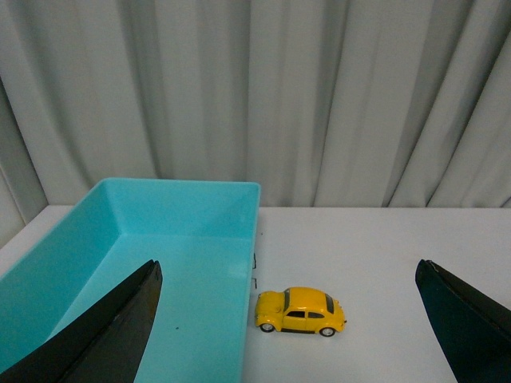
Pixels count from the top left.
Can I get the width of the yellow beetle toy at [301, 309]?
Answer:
About 50 millimeters
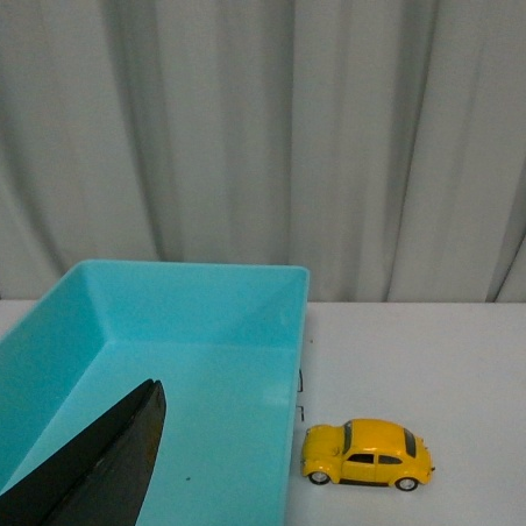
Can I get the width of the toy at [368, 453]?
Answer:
About 51 millimeters
